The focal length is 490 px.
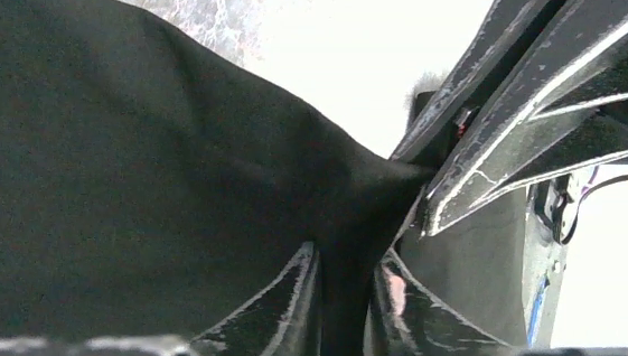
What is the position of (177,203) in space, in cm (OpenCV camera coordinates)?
(-4.9, 0.9, 17.8)

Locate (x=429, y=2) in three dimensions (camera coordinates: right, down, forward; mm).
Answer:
(72, -109, 298)

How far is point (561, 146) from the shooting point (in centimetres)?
13.6

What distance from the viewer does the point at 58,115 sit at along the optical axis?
0.153 metres

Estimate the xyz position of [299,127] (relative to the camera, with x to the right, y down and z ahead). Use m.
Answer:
(-0.006, -0.021, 0.204)

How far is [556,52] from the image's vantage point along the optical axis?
0.102 meters

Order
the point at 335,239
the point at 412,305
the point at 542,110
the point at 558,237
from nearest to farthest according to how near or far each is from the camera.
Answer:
the point at 412,305 < the point at 542,110 < the point at 335,239 < the point at 558,237

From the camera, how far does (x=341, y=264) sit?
5.34 inches

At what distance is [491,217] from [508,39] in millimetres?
196

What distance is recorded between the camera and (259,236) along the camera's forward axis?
198mm

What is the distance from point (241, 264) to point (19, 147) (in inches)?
3.37

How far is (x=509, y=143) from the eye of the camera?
0.385 ft

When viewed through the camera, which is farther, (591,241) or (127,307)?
(591,241)

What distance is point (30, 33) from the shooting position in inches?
5.85

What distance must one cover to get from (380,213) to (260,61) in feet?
0.364

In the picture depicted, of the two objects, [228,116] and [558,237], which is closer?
[228,116]

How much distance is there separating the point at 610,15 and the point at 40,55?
0.502 feet

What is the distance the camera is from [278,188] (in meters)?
0.203

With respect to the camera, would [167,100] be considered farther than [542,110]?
Yes

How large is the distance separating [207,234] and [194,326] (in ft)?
0.112

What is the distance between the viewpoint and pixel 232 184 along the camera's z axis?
19.2 cm

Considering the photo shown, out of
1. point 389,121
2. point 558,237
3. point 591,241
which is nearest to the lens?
point 389,121

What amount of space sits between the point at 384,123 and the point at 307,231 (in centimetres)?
9.1
